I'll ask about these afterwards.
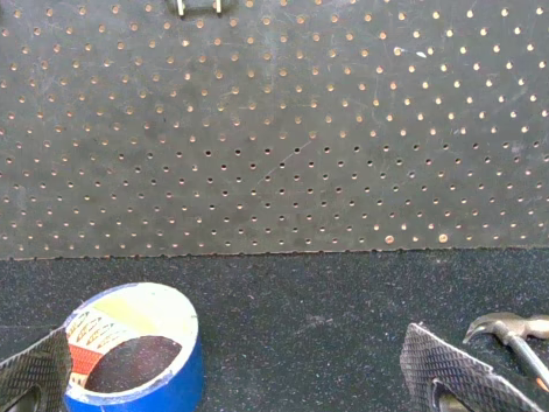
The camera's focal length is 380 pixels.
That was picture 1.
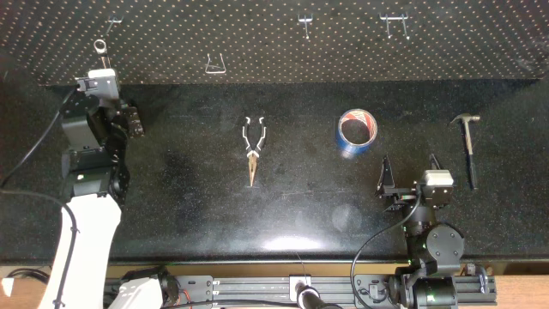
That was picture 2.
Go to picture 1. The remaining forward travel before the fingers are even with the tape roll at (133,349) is 12.5 cm.
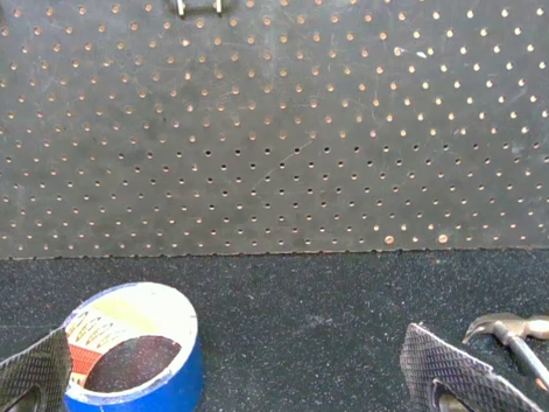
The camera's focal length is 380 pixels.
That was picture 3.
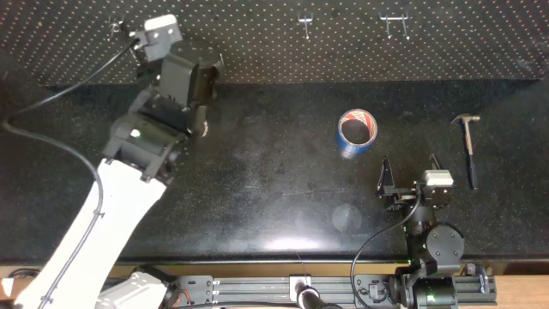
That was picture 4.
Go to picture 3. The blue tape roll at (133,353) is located 20.6 cm from the end effector's fingertips.
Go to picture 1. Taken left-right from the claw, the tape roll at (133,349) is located 7.9 cm to the left.
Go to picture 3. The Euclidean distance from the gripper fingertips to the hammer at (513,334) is 25.1 cm.
